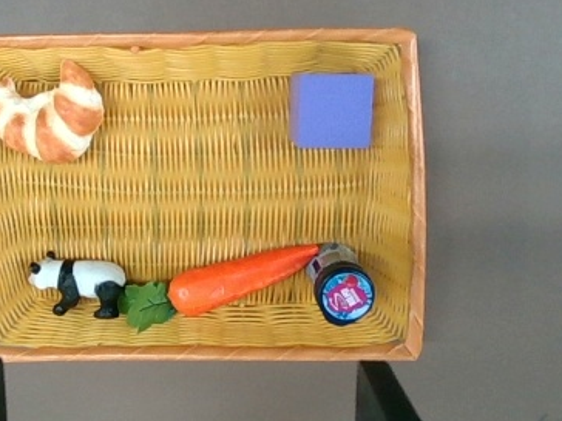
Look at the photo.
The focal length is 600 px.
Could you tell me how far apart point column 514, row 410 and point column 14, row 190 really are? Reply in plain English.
Going straight from point column 514, row 410 to point column 14, row 190 covers 53.2 centimetres.
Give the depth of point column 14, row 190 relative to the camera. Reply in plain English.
The z-distance from the camera to point column 14, row 190 is 53.8 centimetres.
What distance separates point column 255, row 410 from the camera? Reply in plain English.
Measured from the camera, point column 255, row 410 is 60.8 centimetres away.
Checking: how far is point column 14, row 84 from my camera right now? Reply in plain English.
Seen from the camera, point column 14, row 84 lies at a depth of 52.2 centimetres.
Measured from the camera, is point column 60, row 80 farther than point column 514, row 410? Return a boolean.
False
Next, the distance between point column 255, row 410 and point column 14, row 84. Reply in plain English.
A string stretched from point column 255, row 410 to point column 14, row 84 would measure 39.2 centimetres.
